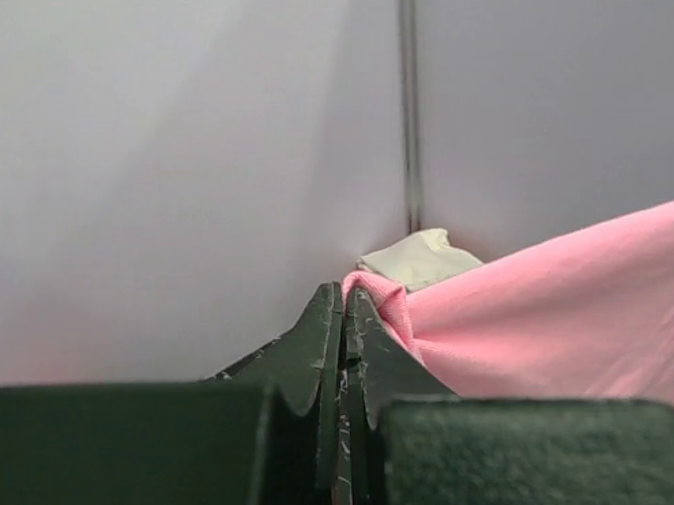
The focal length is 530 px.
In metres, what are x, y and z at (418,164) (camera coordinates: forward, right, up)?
(1.227, 0.191, 0.207)

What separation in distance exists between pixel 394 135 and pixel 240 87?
42.0cm

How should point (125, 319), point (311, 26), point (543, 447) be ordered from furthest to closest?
point (311, 26), point (125, 319), point (543, 447)

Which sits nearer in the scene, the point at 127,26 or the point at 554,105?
the point at 127,26

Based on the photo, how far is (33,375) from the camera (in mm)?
774

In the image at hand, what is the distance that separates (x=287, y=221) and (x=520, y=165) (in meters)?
0.474

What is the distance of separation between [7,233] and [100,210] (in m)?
0.121

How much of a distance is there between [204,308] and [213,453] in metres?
0.966

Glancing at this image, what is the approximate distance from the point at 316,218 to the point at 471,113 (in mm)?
385

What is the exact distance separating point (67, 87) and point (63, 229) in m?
0.194

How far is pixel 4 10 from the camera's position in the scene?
61.9 cm

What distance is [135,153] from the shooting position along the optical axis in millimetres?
785

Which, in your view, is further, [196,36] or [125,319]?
[125,319]

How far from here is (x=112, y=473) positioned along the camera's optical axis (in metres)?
0.031

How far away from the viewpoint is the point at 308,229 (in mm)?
1085

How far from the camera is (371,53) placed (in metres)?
1.051

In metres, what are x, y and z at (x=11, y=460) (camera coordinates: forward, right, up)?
(0.032, -0.019, -0.012)

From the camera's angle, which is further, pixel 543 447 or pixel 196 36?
pixel 196 36

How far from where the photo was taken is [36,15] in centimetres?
64.1

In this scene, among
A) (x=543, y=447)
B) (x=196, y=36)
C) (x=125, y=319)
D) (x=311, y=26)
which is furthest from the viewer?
(x=311, y=26)

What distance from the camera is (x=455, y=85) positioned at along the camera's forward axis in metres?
1.076

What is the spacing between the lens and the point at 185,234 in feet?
2.919

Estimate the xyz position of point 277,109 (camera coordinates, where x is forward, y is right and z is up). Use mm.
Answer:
(936, -106, 254)
